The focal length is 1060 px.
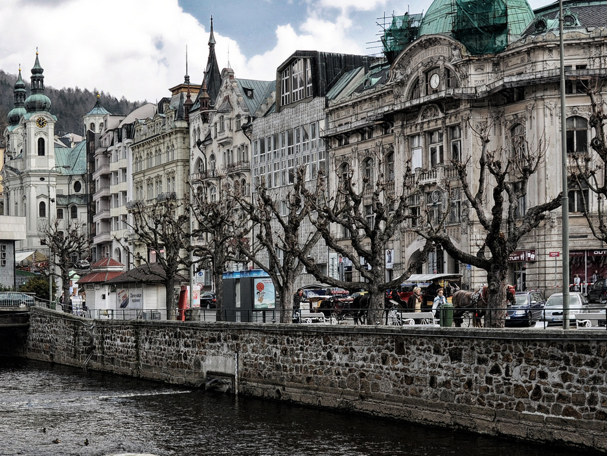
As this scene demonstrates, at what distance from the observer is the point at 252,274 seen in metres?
47.6

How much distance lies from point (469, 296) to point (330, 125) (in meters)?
37.0

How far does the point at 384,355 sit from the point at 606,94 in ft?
110

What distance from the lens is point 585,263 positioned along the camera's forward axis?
195 feet

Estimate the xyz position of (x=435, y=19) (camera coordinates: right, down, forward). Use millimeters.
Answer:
(8186, -13116, 67811)

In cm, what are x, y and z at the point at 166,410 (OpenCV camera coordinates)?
(-431, 576, 3344)

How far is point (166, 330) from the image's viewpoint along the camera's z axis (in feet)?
139

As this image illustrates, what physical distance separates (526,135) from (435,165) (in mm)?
6416

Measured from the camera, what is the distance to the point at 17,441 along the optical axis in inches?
1053

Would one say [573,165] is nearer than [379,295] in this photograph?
No

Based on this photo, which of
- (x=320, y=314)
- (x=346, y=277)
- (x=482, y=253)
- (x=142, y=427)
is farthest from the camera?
(x=346, y=277)

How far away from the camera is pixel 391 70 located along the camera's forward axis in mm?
68709

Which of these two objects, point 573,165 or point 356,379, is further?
point 573,165

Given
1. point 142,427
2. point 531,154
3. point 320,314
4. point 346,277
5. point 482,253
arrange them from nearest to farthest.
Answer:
1. point 142,427
2. point 482,253
3. point 320,314
4. point 531,154
5. point 346,277

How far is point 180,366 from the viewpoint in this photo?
135 ft

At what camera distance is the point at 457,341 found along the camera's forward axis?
27.8 m

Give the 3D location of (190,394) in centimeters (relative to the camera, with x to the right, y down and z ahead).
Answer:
(-406, 599, 3818)

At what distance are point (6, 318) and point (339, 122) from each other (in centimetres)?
2761

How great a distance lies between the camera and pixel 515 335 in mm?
25890

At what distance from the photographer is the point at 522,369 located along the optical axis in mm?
25690

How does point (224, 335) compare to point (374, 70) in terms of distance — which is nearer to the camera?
point (224, 335)

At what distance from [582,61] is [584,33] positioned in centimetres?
156

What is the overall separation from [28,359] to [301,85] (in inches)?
1244
